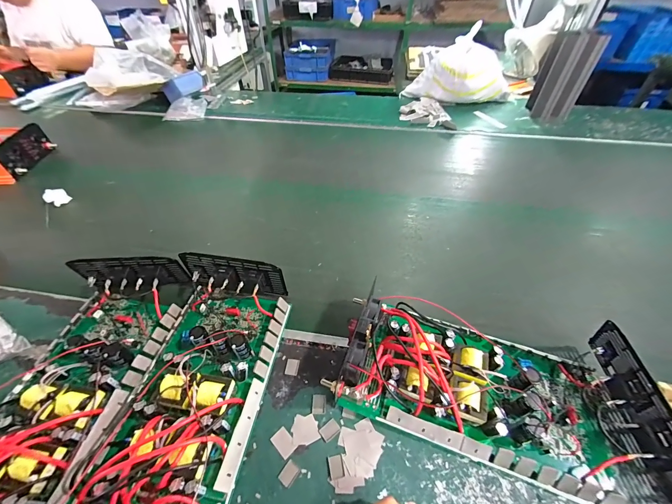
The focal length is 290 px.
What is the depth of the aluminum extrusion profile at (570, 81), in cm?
94.1
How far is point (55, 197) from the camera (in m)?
0.737
